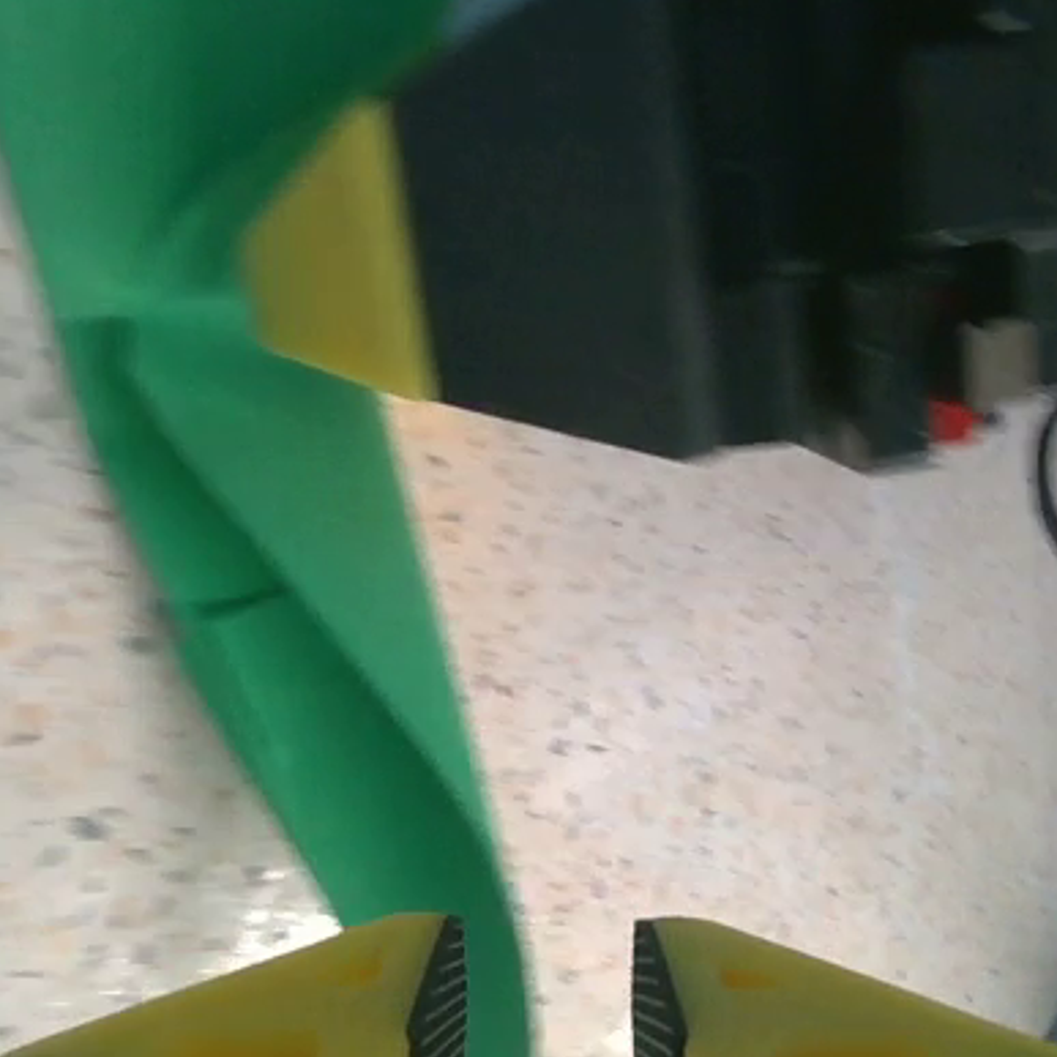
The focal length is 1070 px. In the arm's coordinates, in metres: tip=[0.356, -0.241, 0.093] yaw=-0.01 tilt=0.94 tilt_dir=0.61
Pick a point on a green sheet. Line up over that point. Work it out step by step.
Green sheet: pixel (162, 64)
Where the gripper would land: (113, 821)
Error right in the image: about 0.003 m
Error up in the image: about 0.109 m
Image right, in the arm's axes = (cos(yaw), sin(yaw)) = (cos(-0.01), sin(-0.01)) = (1.000, -0.010)
Image up, in the arm's axes = (-sin(yaw), cos(yaw)) = (0.010, 1.000)
Move = error right * image right + error up * image up = 0.003 * (1.000, -0.010) + 0.109 * (0.010, 1.000) = (0.004, 0.109) m
Target = tip + move = (0.356, -0.241) + (0.004, 0.109) = (0.360, -0.132) m
Length of the move = sqrt(0.004^2 + 0.109^2) = 0.109 m
Lined up before the move (within 0.02 m)? 0.109 >= 0.02, so no
